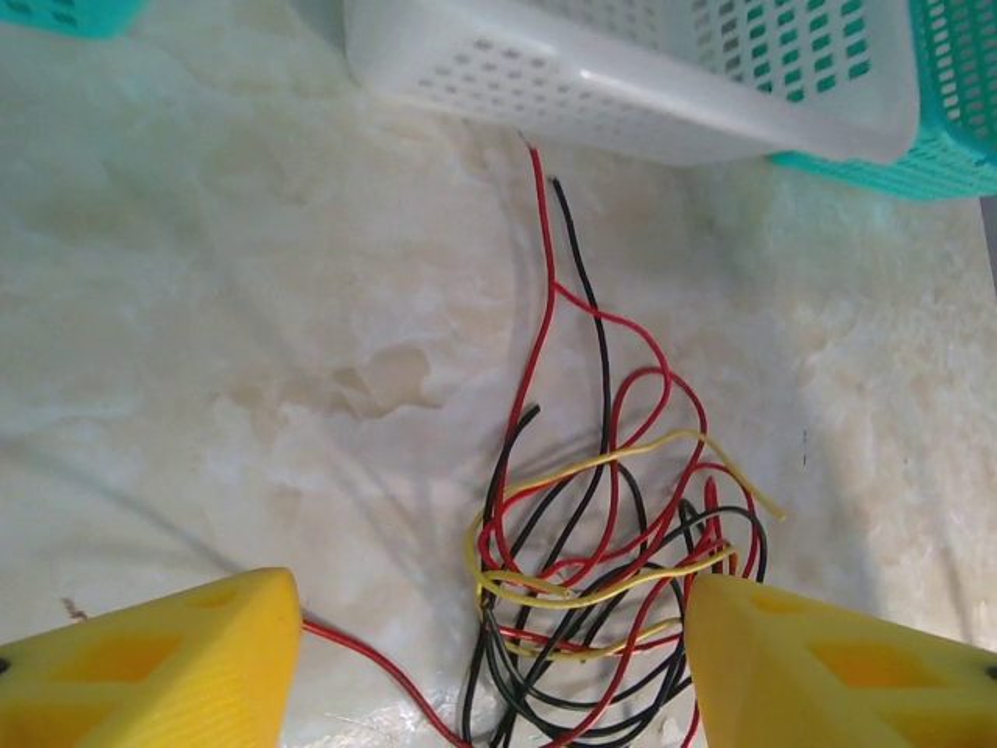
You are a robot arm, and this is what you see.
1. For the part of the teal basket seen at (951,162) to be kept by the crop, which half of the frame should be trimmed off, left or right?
left
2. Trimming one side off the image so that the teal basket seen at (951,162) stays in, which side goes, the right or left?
left
